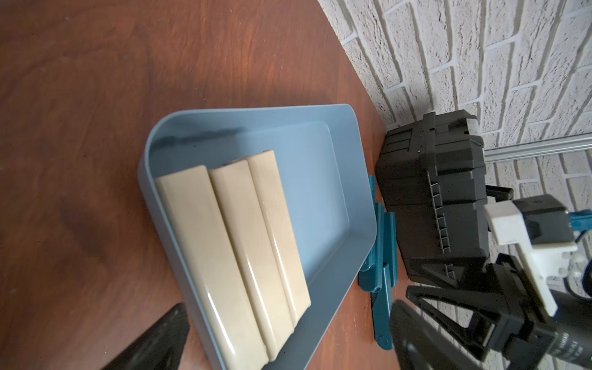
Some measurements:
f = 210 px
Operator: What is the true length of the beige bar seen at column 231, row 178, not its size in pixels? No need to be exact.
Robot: 13 centimetres
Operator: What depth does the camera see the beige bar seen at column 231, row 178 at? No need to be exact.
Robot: 12 centimetres
